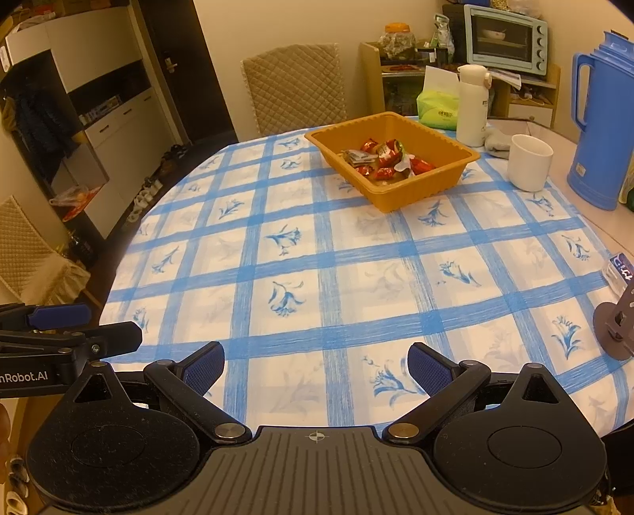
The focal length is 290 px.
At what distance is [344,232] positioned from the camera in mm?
437

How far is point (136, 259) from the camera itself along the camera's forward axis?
50.5 cm

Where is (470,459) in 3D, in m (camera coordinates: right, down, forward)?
(0.030, 0.036, 0.044)

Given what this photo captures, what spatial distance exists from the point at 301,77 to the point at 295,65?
6.7 centimetres

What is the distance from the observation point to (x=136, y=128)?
2198mm

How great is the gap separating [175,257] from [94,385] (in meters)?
0.456

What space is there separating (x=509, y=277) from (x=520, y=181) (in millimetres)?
229

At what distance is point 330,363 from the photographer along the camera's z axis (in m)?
0.308

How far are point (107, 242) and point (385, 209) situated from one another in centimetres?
230.5

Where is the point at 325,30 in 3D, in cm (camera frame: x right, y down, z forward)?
(4.1, -119.7, 109.5)

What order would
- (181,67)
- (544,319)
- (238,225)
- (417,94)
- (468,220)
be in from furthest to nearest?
(181,67), (417,94), (238,225), (468,220), (544,319)

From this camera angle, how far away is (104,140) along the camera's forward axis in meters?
1.796

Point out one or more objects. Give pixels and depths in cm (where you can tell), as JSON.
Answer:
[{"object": "snack packets", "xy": [382, 157], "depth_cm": 52.1}, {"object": "small stand", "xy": [618, 329]}]

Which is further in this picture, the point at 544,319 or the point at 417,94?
the point at 417,94

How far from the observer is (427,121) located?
2.079 ft

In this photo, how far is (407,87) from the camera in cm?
127.6

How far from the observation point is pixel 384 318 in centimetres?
33.1

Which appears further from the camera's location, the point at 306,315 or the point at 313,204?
the point at 313,204
